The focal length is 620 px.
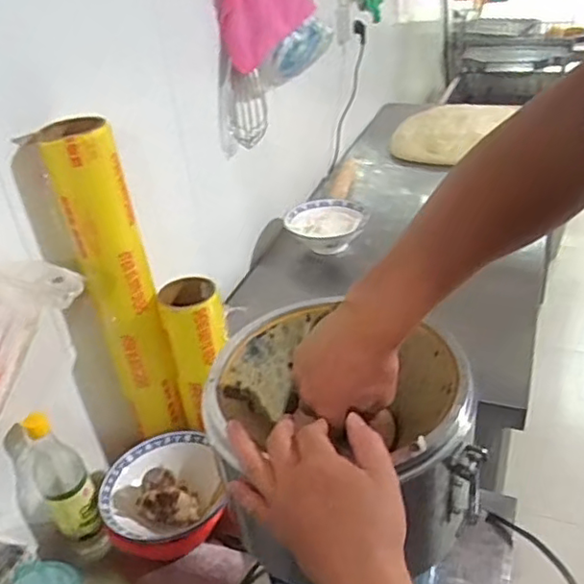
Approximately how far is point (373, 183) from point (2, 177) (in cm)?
122.3

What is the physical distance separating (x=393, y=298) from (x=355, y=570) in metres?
0.192

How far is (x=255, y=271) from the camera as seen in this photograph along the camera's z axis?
1.383m

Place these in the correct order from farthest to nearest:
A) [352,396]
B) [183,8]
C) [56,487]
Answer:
1. [183,8]
2. [56,487]
3. [352,396]

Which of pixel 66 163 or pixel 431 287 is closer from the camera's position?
pixel 431 287

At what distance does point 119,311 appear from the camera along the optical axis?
34.92 inches

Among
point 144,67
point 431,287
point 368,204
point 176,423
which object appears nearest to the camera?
point 431,287

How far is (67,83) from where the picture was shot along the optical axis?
1286mm

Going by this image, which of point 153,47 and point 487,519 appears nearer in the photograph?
point 487,519

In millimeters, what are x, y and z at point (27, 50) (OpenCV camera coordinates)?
(-505, -461, 1191)

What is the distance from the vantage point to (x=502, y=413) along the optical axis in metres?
0.980

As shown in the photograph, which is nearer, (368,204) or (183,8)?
(183,8)

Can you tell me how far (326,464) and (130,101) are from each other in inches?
44.25

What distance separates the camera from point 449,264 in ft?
1.480

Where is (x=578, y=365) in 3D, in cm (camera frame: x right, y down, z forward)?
(97.6, 25.0, 212.2)

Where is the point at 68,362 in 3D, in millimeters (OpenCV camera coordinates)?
(-329, 104, 918)

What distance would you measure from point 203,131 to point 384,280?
104.7 cm

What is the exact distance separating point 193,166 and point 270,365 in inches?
38.87

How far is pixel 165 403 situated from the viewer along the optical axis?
3.231ft

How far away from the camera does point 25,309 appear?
0.704 m

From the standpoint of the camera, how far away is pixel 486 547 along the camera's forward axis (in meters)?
0.853

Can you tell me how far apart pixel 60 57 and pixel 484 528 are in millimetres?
1131

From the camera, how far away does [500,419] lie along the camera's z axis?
982 mm
